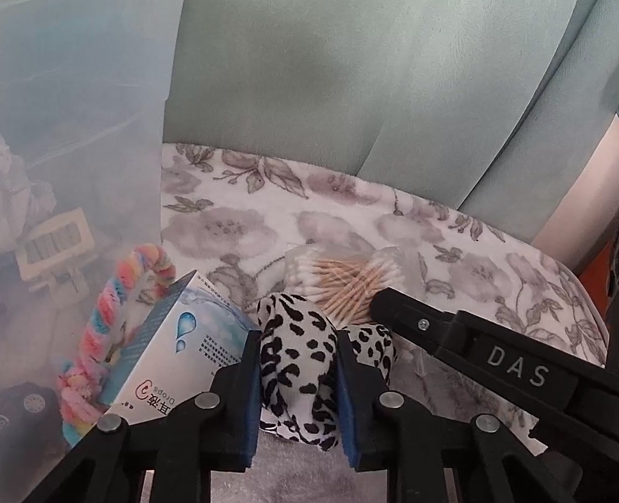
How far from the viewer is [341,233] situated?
0.806ft

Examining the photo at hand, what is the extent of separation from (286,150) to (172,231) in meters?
0.126

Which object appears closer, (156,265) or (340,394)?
(340,394)

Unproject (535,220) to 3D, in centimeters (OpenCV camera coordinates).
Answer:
(25.9, -3.6, 30.3)

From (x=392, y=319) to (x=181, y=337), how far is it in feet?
0.310

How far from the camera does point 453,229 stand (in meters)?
0.289

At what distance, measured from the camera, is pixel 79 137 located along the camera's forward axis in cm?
7.0

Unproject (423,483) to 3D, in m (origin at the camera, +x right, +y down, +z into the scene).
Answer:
(0.022, 0.043, 0.046)

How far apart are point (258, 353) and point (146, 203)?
93 mm

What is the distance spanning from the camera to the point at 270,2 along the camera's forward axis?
0.169m

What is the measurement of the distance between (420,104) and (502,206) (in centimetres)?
14.8

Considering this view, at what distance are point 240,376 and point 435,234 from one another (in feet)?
0.778

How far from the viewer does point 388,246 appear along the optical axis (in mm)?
249

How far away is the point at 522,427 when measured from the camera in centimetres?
15.3

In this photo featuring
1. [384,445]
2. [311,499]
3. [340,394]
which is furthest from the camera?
[311,499]

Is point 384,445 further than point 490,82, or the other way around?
point 490,82

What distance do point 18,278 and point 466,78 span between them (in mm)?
272

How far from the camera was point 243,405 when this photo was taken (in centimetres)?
7.4

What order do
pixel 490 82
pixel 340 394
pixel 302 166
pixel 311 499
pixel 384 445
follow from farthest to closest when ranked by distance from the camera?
pixel 302 166 > pixel 490 82 > pixel 311 499 > pixel 340 394 > pixel 384 445

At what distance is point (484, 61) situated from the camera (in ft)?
0.589

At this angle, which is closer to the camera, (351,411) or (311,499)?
(351,411)

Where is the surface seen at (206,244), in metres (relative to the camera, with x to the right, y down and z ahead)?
(-0.068, -0.005, 0.206)

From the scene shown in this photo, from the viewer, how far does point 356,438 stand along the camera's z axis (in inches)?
2.50
